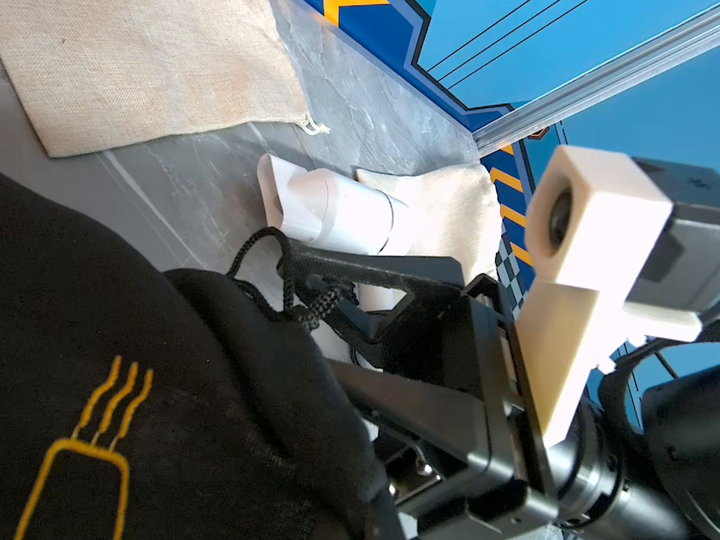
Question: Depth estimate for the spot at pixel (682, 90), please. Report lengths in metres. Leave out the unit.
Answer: 0.669

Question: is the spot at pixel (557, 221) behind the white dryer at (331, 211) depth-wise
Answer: No.

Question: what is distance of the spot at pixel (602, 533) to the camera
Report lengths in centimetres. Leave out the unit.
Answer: 17.1

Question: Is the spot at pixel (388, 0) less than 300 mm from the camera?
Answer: No.

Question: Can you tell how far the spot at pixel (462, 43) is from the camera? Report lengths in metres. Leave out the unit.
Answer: 0.621

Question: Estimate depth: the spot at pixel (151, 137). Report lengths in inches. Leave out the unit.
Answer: 10.8

